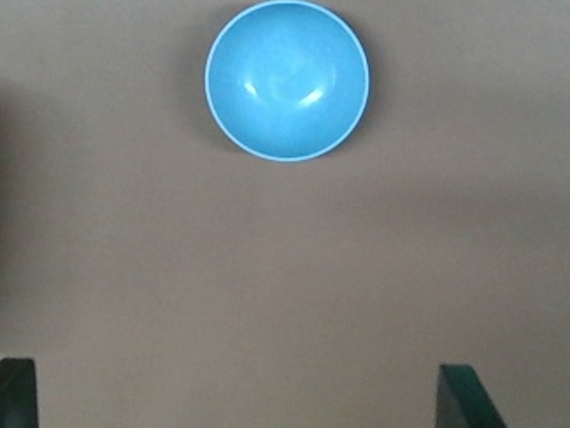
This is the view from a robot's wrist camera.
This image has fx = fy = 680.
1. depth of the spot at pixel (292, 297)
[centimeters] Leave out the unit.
67.3
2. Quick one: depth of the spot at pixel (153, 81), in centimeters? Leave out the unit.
61.3
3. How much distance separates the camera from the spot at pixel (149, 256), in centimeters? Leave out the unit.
66.5
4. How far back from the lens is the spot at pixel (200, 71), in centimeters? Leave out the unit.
60.9
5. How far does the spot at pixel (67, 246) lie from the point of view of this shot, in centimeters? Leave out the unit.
66.4
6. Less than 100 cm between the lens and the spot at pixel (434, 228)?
Yes
